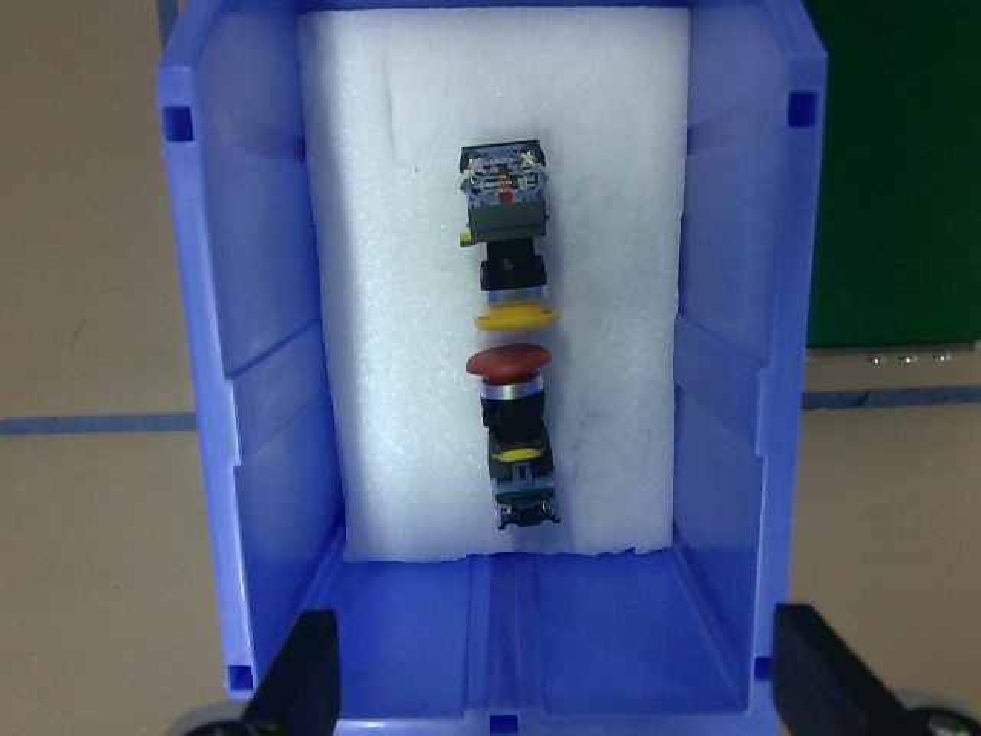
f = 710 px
> How far is the red button at <515, 437> laterally from where the fingertips are? Report lengths in cm. Use a full sentence.
The sideways correction needed to align the end effector with the red button at <515, 437> is 0.4 centimeters left.
> As seen by the hand camera, should the hand move up or down to line up on the red button at <515, 437>? Use a full sentence.
The gripper, to aim squarely at the red button at <515, 437>, must move in the image up.
> In the wrist camera image, what side-to-side and up-down translation aligns the tool tip with the yellow button at <506, 244>? Report lengths in cm. Use a full sentence.
To aim the arm at the yellow button at <506, 244>, jog it 0.9 centimeters left and 9.4 centimeters up.
> How much approach distance remains between the fingertips and the yellow button at <506, 244>? Report lengths in cm. Use a full sentence.
Along the tool axis, the yellow button at <506, 244> sits beyond the tool tip by 15.4 centimeters.
